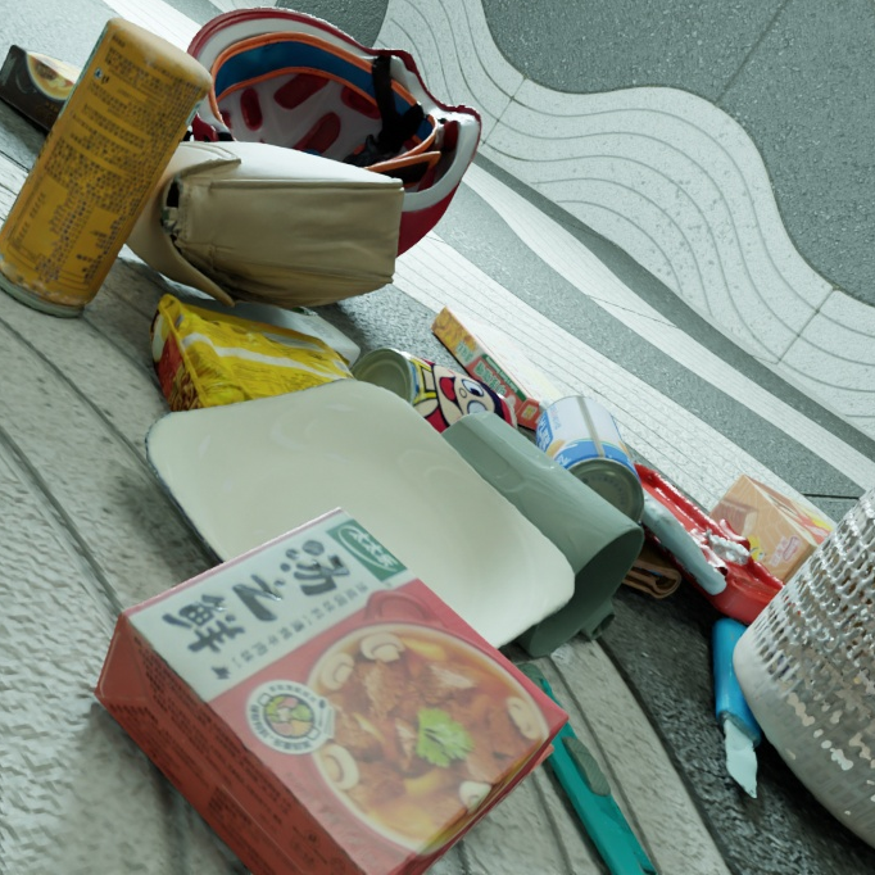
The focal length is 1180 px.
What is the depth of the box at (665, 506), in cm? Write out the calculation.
Edge pixels: (543, 405), (765, 606)
Physical size ≈ 21.1 cm
Size in pixels = √((765 - 543)² + (606 - 405)²) = 299 px
Depth = focal length · physical size / size in pixels = 1180 · 21.1 / 299 = 83.3 cm
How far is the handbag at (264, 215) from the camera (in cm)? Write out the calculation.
Edge pixels: (132, 229), (398, 255)
Physical size ≈ 15.9 cm
Size in pixels = √((398 - 132)² + (255 - 229)²) = 267 px
Depth = focal length · physical size / size in pixels = 1180 · 15.9 / 267 = 70.3 cm
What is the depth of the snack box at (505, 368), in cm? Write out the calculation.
Edge pixels: (438, 312), (540, 414)
Physical size ≈ 12.4 cm
Size in pixels = √((540 - 438)² + (414 - 312)²) = 144 px
Depth = focal length · physical size / size in pixels = 1180 · 12.4 / 144 = 101.6 cm
